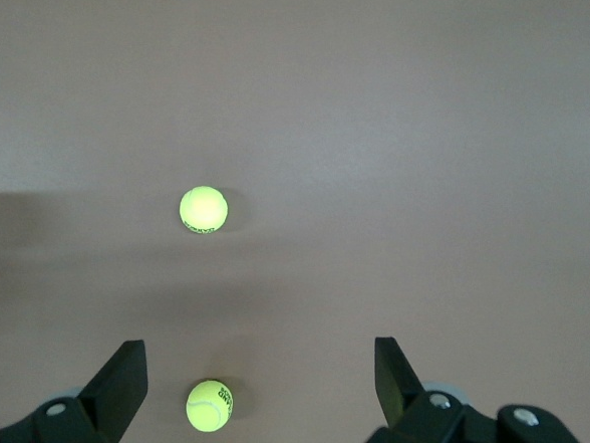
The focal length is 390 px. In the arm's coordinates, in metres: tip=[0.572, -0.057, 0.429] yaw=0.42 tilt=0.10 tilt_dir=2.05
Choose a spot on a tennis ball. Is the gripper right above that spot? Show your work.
Tennis ball: at (209, 407)
Spot straight below the gripper: (278, 238)
Offset right in the image ≈ -0.098 m
Offset up in the image ≈ -0.230 m
Image right, in the arm's axes = (cos(yaw), sin(yaw)) = (cos(0.42), sin(0.42)) = (0.913, 0.408)
Image up, in the arm's axes = (-sin(yaw), cos(yaw)) = (-0.408, 0.913)
Move = offset right × image right + offset up × image up = -0.098 × (0.913, 0.408) + (-0.230) × (-0.408, 0.913) = (0.004, -0.250) m
Target = tip + move = (0.572, -0.057) + (0.004, -0.250) = (0.576, -0.307) m
Distance to move = √(0.004² + (-0.250)²) = 0.250 m
Lined up (within 0.02 m)? 0.250 ≥ 0.02, so no
